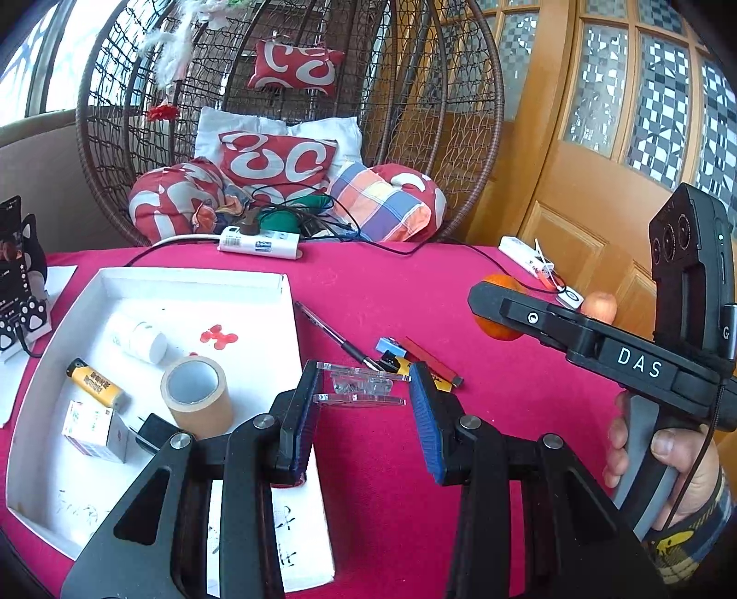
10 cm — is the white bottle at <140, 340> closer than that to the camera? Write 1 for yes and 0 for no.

0

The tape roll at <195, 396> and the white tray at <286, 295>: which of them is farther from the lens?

white tray

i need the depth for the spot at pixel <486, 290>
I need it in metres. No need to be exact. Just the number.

0.14

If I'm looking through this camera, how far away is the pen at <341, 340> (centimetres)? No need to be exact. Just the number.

30

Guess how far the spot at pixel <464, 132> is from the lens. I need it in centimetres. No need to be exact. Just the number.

66

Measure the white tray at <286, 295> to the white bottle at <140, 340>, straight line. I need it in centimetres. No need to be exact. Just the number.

16

